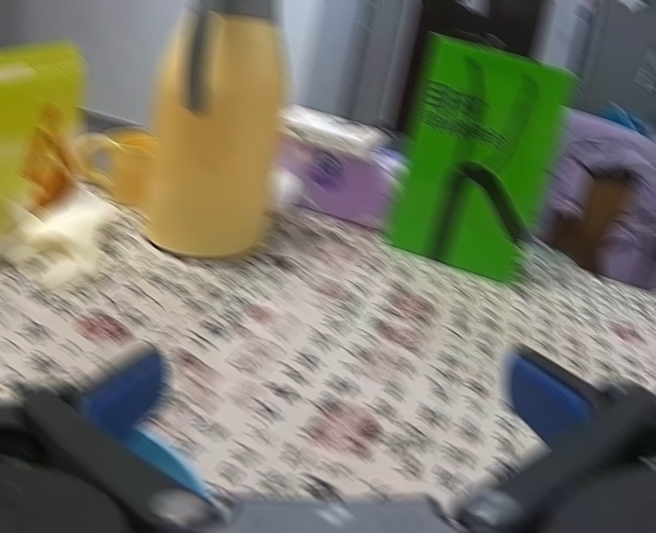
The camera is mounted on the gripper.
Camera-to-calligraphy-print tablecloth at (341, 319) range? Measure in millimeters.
501mm.
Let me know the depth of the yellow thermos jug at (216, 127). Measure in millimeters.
482mm.
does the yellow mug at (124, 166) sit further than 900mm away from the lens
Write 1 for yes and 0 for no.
0
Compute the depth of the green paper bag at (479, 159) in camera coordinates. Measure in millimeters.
599mm.
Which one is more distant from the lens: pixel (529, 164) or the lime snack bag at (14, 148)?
Pixel (529, 164).
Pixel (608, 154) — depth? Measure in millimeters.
1141mm.
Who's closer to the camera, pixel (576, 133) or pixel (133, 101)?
Pixel (576, 133).
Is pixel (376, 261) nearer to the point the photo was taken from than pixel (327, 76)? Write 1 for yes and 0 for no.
1
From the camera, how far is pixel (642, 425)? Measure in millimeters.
81mm.
